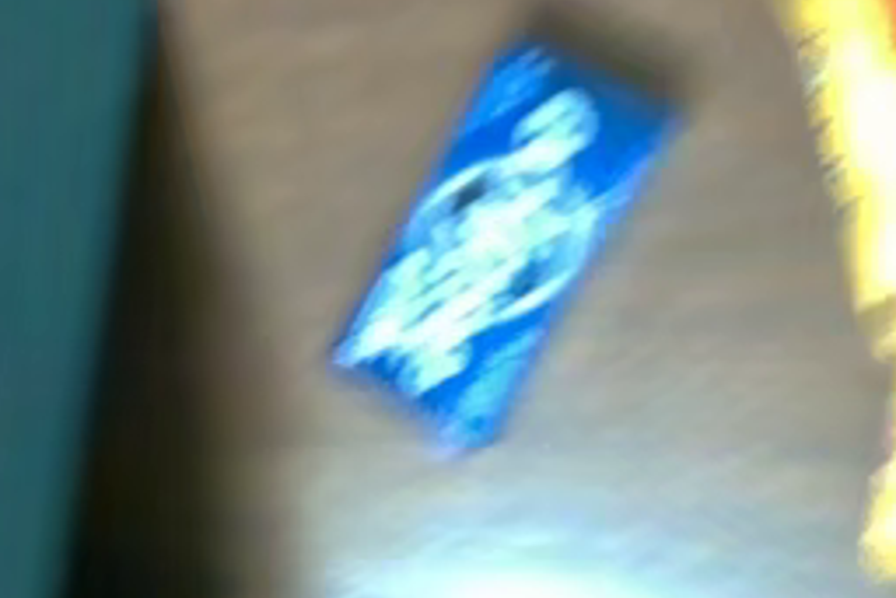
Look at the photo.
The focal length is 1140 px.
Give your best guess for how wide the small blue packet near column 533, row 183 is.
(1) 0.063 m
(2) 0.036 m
2
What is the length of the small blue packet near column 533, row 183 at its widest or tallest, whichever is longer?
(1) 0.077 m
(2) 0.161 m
1
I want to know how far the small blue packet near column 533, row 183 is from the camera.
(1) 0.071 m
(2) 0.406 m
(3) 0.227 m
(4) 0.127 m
3
